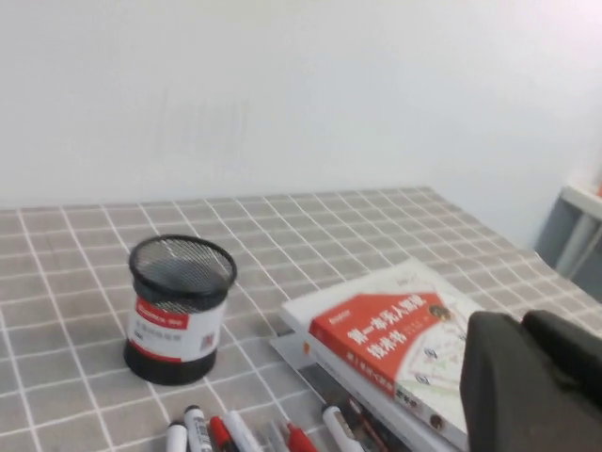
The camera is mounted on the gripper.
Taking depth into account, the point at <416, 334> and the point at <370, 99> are 0.445 meters apart.
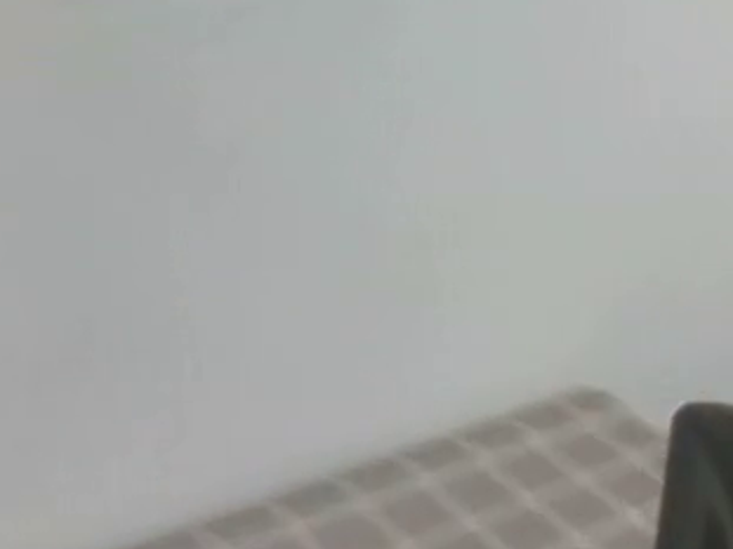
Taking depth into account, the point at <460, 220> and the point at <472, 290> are 0.057 meters apart.
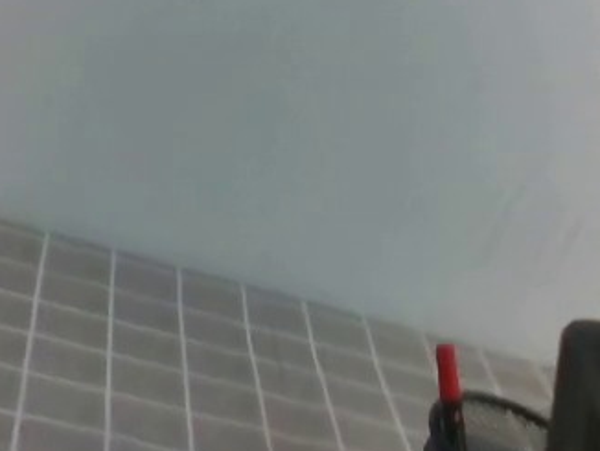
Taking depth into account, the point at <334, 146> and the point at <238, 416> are 0.207 meters apart.
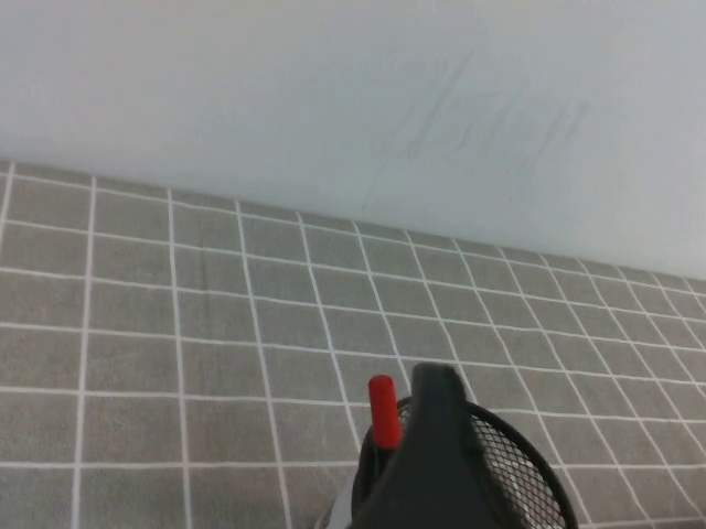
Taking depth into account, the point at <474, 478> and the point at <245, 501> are 0.270 meters apart.
